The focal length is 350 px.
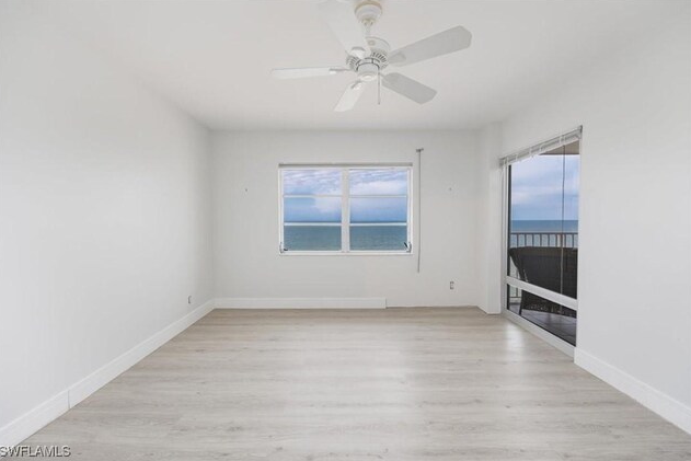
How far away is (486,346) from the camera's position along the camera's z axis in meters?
3.45

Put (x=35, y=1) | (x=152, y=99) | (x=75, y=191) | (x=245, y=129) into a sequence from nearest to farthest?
(x=35, y=1) < (x=75, y=191) < (x=152, y=99) < (x=245, y=129)

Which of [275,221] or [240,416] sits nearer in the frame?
[240,416]

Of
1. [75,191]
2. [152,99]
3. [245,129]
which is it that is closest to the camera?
[75,191]

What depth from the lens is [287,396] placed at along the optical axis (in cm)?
246

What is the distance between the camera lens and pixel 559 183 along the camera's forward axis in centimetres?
346

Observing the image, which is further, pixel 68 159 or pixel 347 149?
pixel 347 149

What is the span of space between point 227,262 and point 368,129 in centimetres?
269

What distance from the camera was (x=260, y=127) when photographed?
4.69 meters

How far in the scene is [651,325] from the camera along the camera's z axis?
231cm

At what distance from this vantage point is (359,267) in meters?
4.97

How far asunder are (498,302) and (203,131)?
4.47m

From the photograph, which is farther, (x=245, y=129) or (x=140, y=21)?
(x=245, y=129)

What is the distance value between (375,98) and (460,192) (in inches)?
81.6

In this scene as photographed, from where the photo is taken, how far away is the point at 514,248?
441cm

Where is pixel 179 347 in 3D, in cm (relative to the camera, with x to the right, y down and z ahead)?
(-163, 115, 345)

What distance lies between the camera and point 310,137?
4901 mm

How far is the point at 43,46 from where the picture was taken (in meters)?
2.11

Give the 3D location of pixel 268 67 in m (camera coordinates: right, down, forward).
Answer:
(-0.62, -1.32, 2.85)

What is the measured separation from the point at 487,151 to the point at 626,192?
222cm

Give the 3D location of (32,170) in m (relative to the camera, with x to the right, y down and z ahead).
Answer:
(-1.81, -0.35, 2.03)

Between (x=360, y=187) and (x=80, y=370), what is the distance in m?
3.66

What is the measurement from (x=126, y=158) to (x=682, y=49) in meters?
3.96
